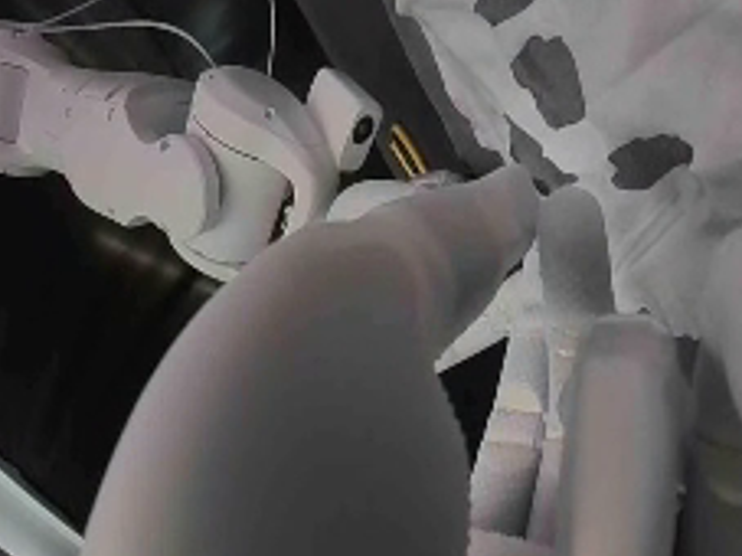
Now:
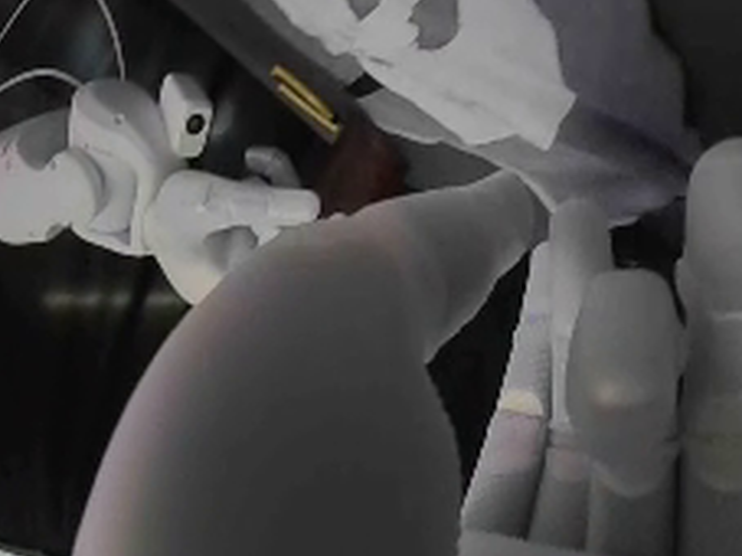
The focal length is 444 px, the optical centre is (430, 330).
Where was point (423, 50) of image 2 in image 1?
[610, 186]
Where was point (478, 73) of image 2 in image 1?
[667, 238]
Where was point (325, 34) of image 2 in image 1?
[482, 121]
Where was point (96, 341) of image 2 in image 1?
[134, 297]
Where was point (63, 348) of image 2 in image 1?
[102, 292]
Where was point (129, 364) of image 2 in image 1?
[160, 339]
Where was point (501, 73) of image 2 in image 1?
[704, 261]
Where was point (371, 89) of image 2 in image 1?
hidden
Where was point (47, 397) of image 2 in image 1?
[72, 330]
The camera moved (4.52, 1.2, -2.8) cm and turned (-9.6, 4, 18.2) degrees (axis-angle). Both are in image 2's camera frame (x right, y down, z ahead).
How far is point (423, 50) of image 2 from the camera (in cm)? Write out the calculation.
Match in image 1: (610, 186)
Lens distortion: too large to triangulate
Depth ≈ 19.5 cm
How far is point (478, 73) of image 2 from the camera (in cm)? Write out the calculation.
Match in image 1: (667, 238)
Lens distortion: too large to triangulate
Depth ≈ 17.9 cm
